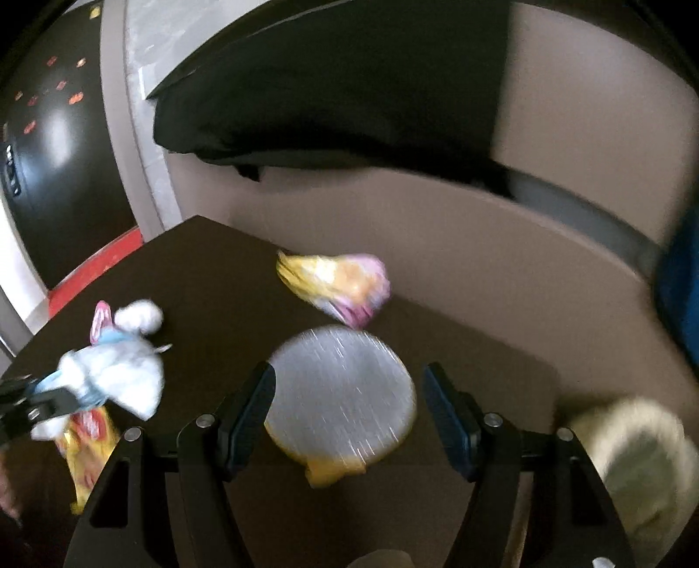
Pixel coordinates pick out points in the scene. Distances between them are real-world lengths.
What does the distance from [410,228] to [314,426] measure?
0.585 ft

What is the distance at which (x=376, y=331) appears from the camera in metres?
0.232

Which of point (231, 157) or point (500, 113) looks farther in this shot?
point (231, 157)

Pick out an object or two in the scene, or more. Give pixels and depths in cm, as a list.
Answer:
- beige sofa (481, 271): 20.5 cm
- yellow-pink wrapper (337, 284): 24.7 cm
- black cushion (350, 109): 17.3 cm

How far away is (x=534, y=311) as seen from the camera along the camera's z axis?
186mm

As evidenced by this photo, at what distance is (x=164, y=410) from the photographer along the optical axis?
0.544 feet

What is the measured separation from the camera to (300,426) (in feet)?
0.511

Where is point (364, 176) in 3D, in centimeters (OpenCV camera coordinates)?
(1.6, -10.9, 22.8)

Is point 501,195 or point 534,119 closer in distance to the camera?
point 534,119

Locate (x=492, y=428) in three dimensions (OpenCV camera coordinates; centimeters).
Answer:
(4.5, 4.1, 6.7)

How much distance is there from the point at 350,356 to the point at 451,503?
0.423 ft

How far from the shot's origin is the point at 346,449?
145 millimetres

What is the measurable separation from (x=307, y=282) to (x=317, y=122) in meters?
0.147

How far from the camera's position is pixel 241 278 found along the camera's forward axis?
287mm

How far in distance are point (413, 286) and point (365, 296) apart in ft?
0.191

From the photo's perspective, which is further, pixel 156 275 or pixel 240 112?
pixel 156 275

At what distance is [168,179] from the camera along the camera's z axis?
59.8 centimetres

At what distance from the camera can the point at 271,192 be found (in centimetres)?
33.3
